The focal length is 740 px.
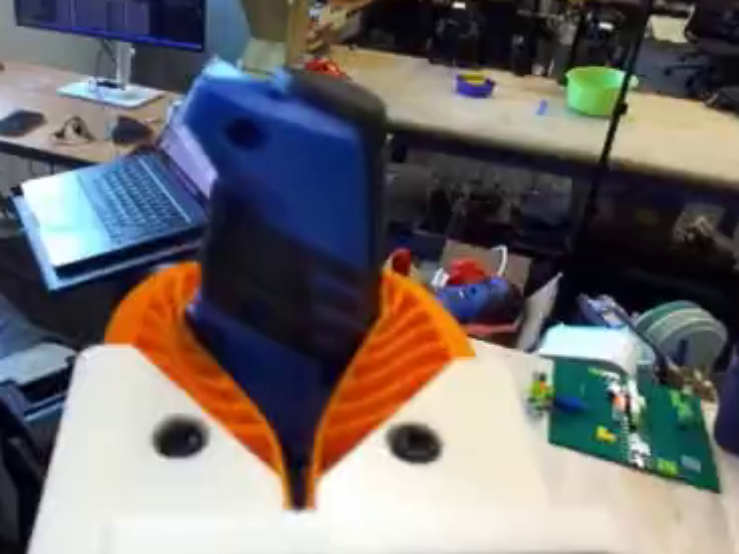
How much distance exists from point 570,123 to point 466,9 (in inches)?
28.67

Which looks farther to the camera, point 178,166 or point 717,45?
point 717,45

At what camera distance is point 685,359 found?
1131 millimetres

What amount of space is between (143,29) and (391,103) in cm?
79.3

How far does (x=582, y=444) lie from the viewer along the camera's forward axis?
0.80 metres

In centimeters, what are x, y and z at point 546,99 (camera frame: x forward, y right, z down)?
(255.4, 59.2, -60.2)

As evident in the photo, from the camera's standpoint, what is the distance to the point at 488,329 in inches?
42.41

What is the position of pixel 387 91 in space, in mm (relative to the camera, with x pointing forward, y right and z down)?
(2378, 56, -600)

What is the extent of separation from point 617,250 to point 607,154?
18.11 inches

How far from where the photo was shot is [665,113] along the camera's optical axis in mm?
2610

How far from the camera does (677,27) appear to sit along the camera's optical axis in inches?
294.89

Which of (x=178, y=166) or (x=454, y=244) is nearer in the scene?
(x=178, y=166)

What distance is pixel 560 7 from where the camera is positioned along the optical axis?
5032 mm

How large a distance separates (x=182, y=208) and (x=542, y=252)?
183.3cm

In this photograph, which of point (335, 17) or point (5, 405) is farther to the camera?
point (335, 17)

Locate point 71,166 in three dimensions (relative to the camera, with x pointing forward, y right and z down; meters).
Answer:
(1.549, -0.656, -0.244)

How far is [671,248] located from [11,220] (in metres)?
2.39

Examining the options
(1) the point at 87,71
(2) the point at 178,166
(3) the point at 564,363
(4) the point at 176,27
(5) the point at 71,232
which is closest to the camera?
(3) the point at 564,363

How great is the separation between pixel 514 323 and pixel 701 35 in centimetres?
692.6

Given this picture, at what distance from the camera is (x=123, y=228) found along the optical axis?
1.05 meters

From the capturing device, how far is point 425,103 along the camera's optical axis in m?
2.31

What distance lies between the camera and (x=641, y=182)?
2108mm

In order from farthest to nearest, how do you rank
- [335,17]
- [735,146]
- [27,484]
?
[335,17] → [735,146] → [27,484]
